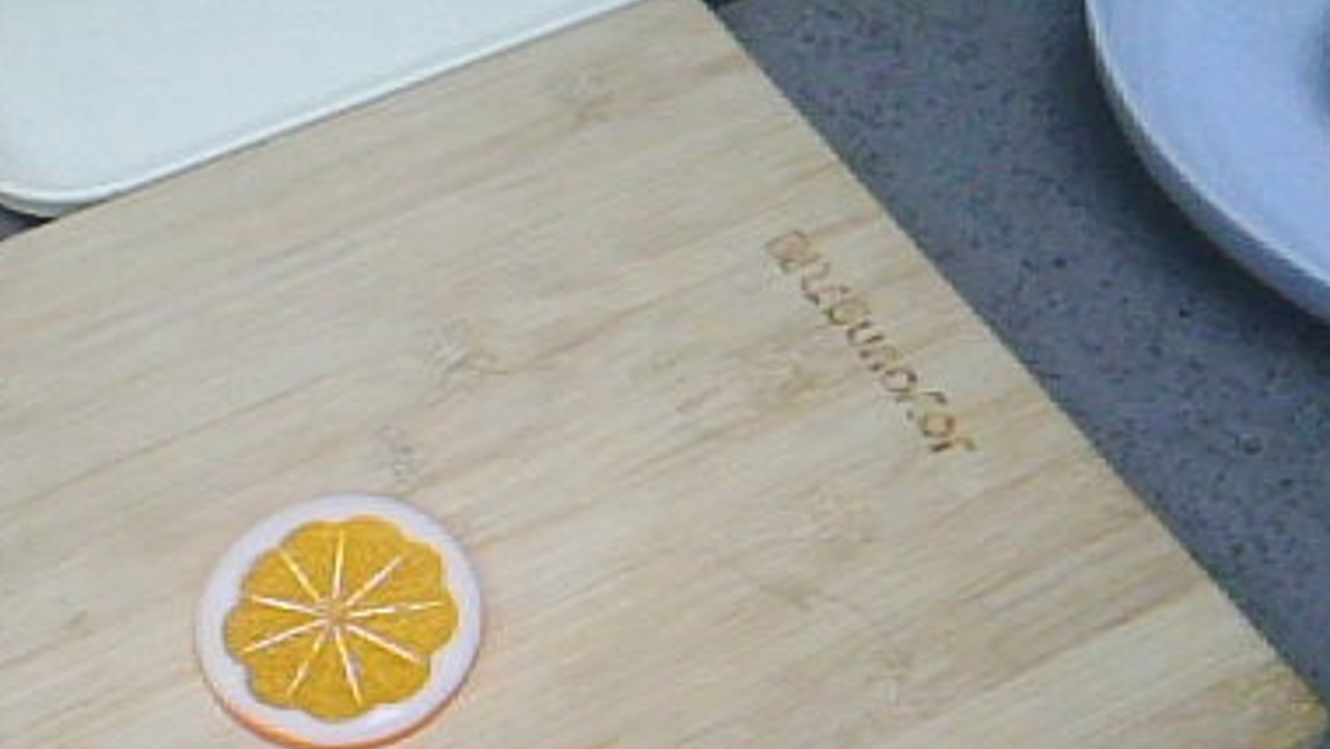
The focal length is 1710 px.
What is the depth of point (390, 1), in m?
0.46
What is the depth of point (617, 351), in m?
0.37
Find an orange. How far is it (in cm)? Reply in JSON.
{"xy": [337, 621], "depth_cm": 33.9}
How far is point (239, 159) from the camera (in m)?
0.41
